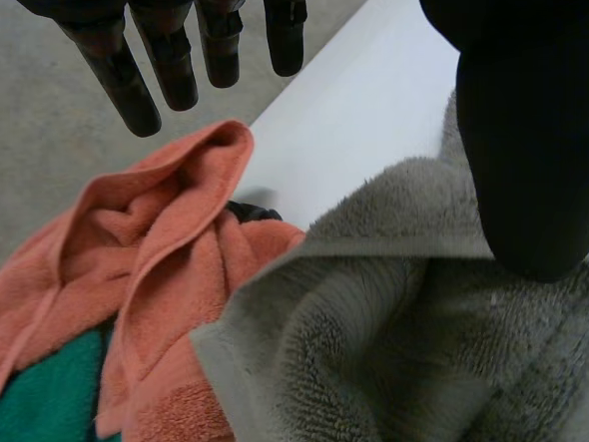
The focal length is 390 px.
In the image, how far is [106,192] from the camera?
1.094 ft

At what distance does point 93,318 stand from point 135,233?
7.7 centimetres

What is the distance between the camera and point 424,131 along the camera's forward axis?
1.043 feet

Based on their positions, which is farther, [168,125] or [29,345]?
[168,125]

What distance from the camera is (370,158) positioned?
1.129ft

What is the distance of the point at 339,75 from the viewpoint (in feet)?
1.786

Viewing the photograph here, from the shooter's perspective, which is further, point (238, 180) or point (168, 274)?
point (238, 180)

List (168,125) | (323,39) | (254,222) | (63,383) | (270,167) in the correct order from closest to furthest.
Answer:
(63,383)
(254,222)
(270,167)
(168,125)
(323,39)

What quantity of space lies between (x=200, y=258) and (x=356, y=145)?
7.38 inches

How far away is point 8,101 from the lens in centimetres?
50.8

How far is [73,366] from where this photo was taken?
26.3 centimetres

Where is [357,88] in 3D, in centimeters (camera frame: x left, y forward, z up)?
(-7.6, 46.6, 15.8)

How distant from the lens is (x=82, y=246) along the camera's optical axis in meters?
0.324

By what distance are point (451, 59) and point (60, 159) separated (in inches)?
20.23

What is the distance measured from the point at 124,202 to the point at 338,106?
265mm

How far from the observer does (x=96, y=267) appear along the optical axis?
317 mm

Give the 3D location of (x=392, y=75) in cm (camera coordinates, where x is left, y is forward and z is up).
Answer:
(-10.7, 42.7, 15.9)

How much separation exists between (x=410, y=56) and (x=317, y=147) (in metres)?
0.145

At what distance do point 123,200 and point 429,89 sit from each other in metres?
0.292

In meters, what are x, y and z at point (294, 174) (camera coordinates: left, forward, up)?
(-0.001, 0.422, 0.050)

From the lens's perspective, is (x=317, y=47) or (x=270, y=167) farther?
(x=317, y=47)

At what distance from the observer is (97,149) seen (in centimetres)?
56.9

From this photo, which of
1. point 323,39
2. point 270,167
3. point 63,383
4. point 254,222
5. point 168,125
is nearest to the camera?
point 63,383
